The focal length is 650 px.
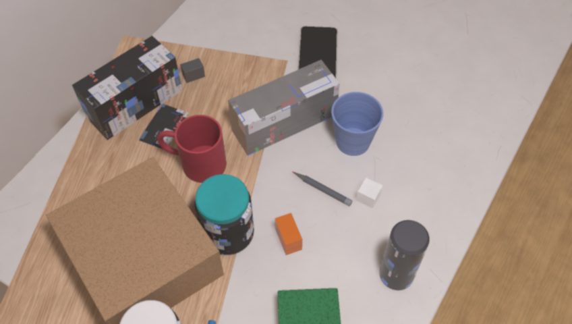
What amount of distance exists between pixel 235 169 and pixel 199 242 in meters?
0.20

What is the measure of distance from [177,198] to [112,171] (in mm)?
186

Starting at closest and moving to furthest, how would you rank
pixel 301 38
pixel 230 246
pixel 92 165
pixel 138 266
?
pixel 138 266, pixel 230 246, pixel 92 165, pixel 301 38

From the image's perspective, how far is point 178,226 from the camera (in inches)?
36.91

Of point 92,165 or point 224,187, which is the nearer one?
point 224,187

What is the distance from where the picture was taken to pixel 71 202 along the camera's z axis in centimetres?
95.9

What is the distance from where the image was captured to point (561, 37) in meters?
1.25

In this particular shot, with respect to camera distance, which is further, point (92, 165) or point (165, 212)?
point (92, 165)

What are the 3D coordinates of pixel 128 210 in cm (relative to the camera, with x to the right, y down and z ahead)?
(-23.0, 7.0, 95.2)

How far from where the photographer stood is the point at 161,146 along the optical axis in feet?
3.51

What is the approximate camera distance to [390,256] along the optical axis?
903 mm

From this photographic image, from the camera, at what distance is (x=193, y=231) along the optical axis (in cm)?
93.3

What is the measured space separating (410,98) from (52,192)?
636mm

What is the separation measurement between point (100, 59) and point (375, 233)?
0.83m

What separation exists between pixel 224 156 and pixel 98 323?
1.049 ft

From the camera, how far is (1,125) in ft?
4.36

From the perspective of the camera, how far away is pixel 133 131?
113.4 cm

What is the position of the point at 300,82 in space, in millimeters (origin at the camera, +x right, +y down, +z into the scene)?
(24, -132, 1079)

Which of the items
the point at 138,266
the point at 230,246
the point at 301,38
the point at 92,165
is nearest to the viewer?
the point at 138,266

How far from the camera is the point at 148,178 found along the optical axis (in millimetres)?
981

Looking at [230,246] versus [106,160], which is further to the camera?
[106,160]

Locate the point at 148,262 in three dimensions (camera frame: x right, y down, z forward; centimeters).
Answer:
(-19.2, 14.0, 90.7)

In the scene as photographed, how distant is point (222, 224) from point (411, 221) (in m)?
0.26
